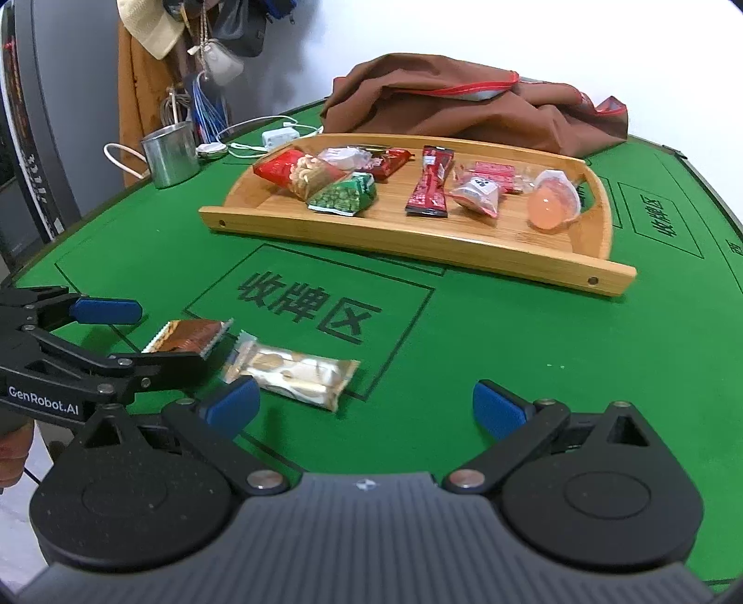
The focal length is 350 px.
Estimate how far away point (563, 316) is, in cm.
20.0
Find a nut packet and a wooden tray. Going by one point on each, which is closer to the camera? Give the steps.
Nut packet: pixel (308, 378), depth: about 16.6 cm
Wooden tray: pixel (571, 256), depth: about 20.1 cm
Compare the depths: 16.6 < 20.1
Answer: nut packet
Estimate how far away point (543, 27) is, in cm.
54.8
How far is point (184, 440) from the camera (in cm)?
6.8
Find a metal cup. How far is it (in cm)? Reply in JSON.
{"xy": [168, 147], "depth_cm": 43.8}
